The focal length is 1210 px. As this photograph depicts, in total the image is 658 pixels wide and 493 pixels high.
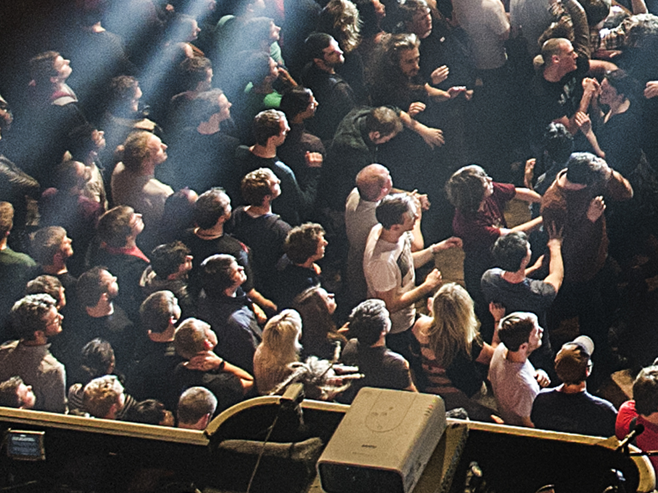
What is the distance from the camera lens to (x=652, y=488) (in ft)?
14.9

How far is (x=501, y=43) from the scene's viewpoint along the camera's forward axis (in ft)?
28.8

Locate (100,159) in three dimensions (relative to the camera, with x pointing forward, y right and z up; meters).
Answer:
(8.46, -1.56, 0.59)

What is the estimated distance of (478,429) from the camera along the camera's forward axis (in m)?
4.91

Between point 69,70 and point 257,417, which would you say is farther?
point 69,70

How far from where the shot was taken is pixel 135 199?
8.11 metres

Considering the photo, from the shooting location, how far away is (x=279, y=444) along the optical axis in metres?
5.07

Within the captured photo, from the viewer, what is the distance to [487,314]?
7.17 m

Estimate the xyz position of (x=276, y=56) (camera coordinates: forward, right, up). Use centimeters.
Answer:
(889, -38, 138)

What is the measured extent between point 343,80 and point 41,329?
2.78 m

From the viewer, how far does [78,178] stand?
325 inches

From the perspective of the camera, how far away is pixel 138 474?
526cm

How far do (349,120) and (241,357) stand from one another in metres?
1.95

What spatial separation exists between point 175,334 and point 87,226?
4.29 ft

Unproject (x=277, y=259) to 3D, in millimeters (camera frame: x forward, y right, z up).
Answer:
(7631, -319, -82)

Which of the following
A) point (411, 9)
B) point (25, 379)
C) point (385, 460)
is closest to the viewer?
point (385, 460)

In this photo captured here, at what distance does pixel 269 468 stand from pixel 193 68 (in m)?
4.43

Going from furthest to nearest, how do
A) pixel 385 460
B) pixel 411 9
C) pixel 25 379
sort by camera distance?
1. pixel 411 9
2. pixel 25 379
3. pixel 385 460

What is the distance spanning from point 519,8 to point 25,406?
4.43 meters

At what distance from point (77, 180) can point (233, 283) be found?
5.23ft

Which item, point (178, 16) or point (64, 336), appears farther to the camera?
point (178, 16)

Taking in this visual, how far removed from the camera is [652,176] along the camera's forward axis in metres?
7.66
